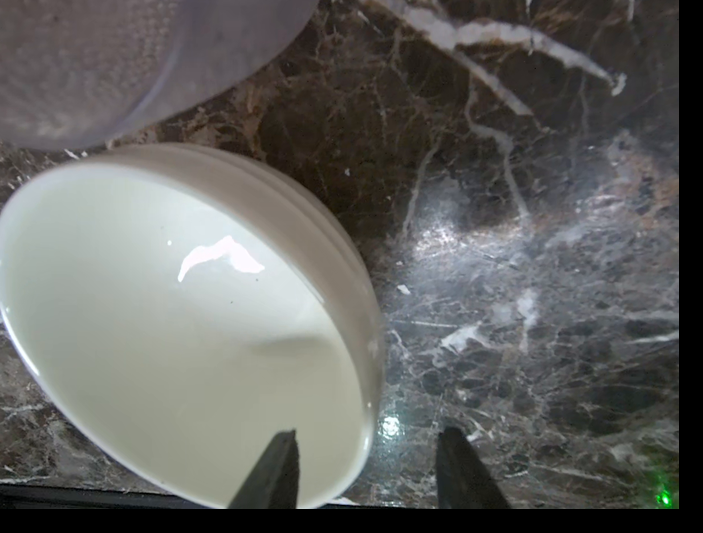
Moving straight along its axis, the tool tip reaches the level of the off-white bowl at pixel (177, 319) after 6.2 centimetres.
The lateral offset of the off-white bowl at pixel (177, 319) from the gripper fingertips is 7.5 centimetres to the left.
